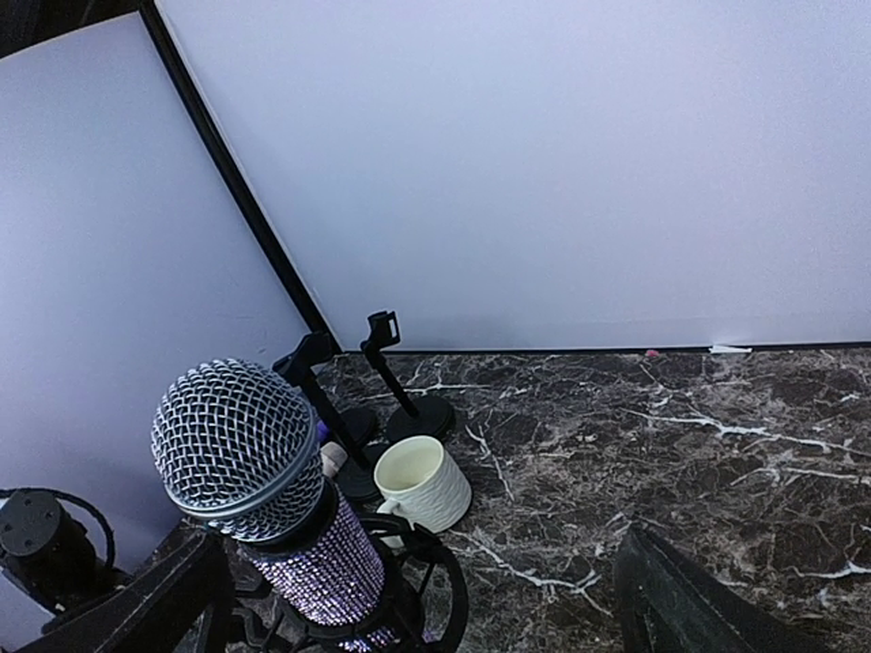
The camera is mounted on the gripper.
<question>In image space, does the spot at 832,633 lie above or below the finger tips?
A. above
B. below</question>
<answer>B</answer>
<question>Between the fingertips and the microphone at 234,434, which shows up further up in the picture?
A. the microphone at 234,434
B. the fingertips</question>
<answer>A</answer>
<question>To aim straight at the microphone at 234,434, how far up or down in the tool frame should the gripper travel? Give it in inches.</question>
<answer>0.4 inches up</answer>
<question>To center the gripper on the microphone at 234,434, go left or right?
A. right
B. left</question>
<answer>B</answer>
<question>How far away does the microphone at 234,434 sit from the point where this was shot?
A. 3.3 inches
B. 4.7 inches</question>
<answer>B</answer>
